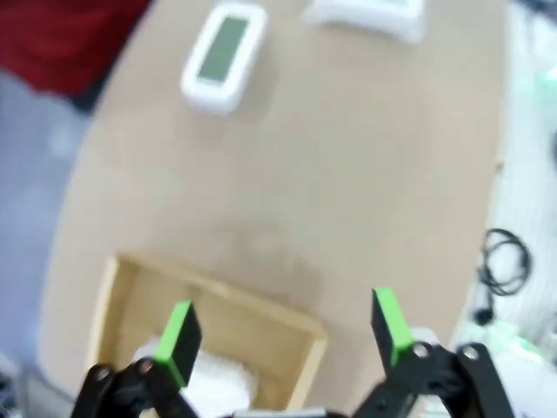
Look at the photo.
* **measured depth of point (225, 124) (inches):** 15.7
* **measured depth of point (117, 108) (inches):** 15.7
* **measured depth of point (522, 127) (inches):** 21.3
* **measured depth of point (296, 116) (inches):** 15.7
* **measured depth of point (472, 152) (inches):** 15.7
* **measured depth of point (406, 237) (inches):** 15.4
